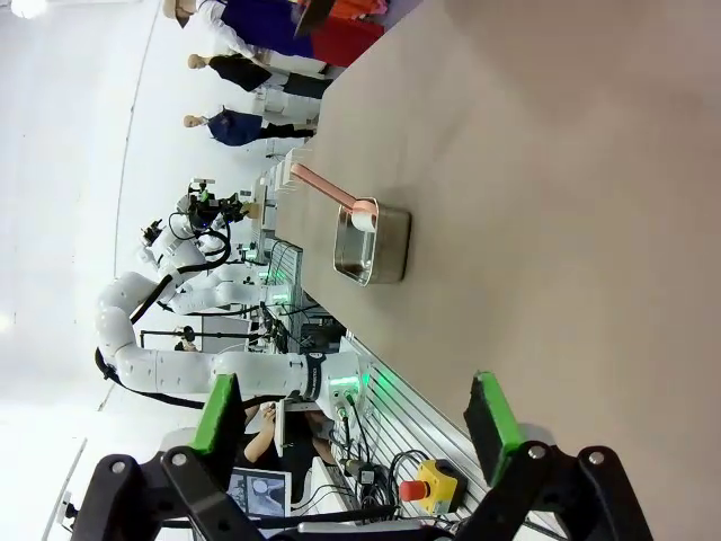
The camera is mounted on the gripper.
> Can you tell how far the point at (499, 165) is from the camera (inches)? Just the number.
15.7
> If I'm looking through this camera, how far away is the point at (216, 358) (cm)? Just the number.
99.3
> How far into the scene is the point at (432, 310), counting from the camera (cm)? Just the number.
51.1
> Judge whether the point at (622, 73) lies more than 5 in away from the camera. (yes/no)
yes
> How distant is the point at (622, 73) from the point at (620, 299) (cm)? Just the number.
17.9
